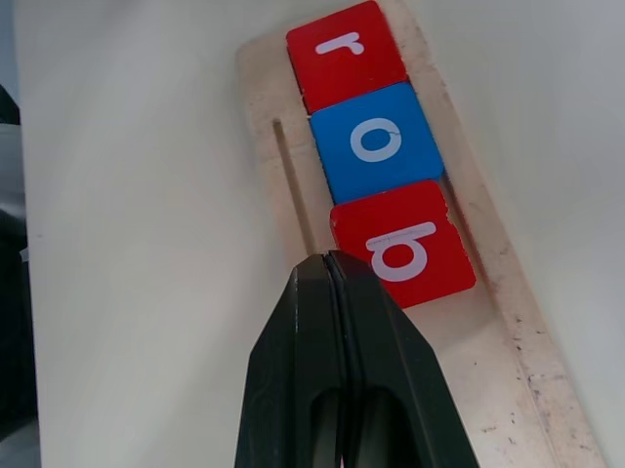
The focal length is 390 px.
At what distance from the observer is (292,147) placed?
4.90 inches

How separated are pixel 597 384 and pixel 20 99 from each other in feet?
0.806

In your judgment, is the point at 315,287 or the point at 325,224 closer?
the point at 315,287

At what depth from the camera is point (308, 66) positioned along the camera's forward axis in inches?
4.94

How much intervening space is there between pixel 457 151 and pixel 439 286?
0.141 ft

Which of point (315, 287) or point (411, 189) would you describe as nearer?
point (315, 287)

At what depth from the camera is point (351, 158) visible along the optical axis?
0.114 metres

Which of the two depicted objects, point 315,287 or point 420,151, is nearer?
point 315,287

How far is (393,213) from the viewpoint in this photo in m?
0.105

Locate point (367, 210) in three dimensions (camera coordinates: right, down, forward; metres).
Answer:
(0.017, -0.007, 0.107)

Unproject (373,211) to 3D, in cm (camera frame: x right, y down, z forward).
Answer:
(1.8, -0.6, 10.7)

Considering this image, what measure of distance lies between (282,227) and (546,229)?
2.98 inches

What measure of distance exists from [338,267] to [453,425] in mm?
39

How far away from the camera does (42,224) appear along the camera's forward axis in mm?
157

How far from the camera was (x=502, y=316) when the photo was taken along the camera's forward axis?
10.2 centimetres

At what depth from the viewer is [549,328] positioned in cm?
10.1

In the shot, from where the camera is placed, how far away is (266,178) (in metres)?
0.126

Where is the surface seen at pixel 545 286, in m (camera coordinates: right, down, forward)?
(0.065, 0.014, 0.104)

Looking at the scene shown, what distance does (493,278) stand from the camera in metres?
0.104

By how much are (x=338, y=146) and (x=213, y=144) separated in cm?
5.0
